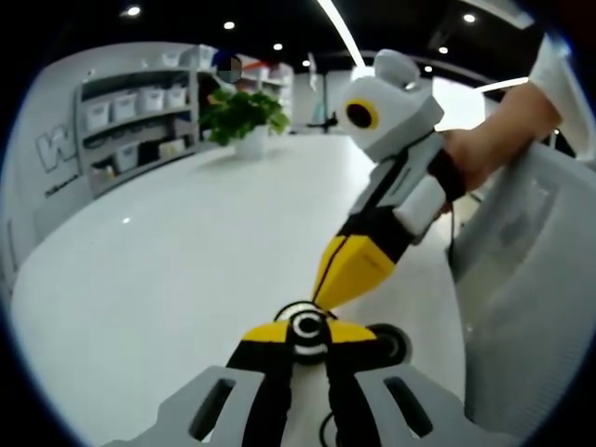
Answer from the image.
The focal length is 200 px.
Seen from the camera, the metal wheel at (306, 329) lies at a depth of 122 millimetres.
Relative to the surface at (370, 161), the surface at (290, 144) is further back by 398 millimetres.
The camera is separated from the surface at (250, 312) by 151 millimetres.
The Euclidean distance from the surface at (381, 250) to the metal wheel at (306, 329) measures 73 millimetres.
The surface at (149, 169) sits 1801 millimetres from the camera.
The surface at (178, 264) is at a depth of 201 millimetres.
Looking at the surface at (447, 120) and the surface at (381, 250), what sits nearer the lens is the surface at (381, 250).
